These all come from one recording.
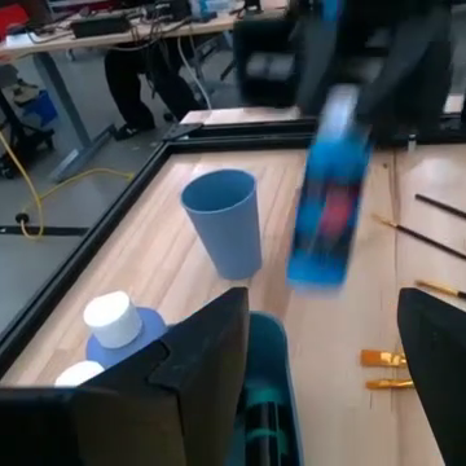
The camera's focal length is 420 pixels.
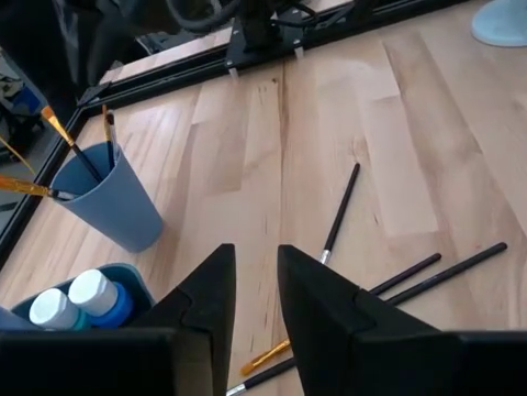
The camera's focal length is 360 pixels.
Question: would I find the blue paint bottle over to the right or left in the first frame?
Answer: right

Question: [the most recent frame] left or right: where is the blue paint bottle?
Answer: left

